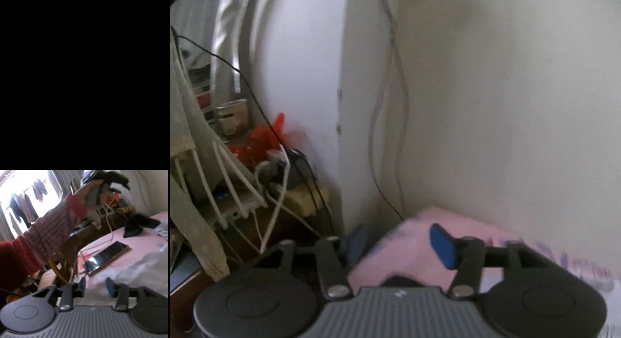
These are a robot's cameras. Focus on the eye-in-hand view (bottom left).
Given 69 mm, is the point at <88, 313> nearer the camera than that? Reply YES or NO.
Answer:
YES
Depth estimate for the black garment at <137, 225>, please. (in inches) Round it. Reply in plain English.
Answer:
The black garment at <137, 225> sits 16 in from the camera.
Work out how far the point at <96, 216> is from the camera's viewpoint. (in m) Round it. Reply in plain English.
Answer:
The point at <96, 216> appears at a camera distance of 0.61 m.
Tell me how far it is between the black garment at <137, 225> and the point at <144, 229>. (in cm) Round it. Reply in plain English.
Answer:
The distance of the black garment at <137, 225> from the point at <144, 229> is about 4 cm.
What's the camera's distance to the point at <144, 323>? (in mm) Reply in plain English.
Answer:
The point at <144, 323> has a depth from the camera of 33 mm.
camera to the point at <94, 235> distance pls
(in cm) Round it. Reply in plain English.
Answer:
The distance from the camera to the point at <94, 235> is 67 cm.
